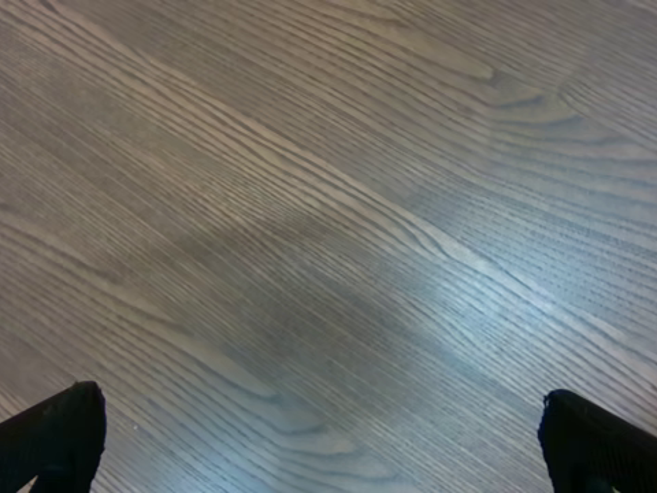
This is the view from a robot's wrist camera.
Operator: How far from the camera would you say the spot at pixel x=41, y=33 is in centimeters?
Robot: 37.2
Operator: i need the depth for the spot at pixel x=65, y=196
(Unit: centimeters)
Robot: 35.6
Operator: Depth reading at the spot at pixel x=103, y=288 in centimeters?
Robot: 34.5
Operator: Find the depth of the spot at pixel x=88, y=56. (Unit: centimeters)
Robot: 36.5
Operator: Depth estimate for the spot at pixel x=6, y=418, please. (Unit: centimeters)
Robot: 34.5
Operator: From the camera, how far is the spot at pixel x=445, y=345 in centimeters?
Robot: 31.1
